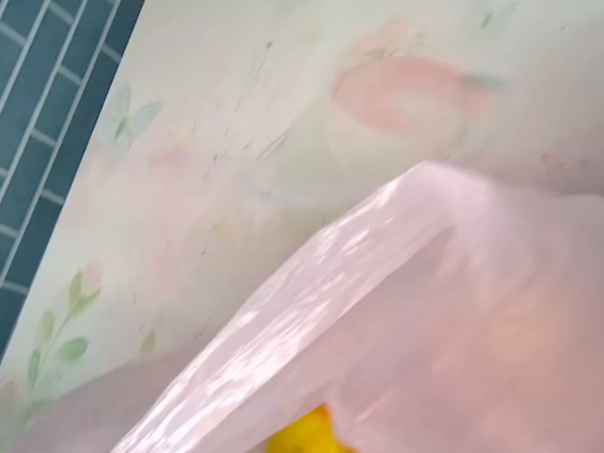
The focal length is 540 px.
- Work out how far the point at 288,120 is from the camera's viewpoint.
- Around 0.575 m
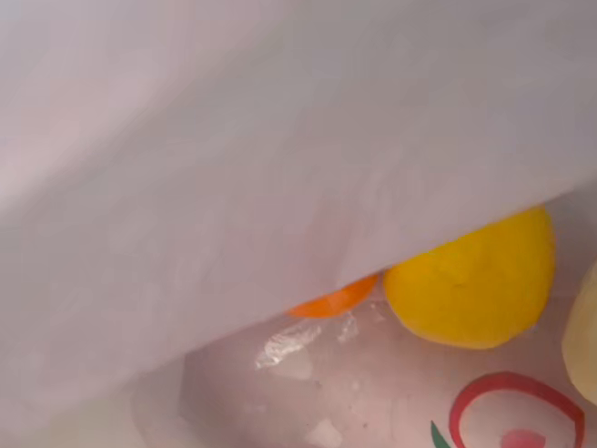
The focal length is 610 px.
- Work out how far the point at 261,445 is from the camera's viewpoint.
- Around 0.272 m
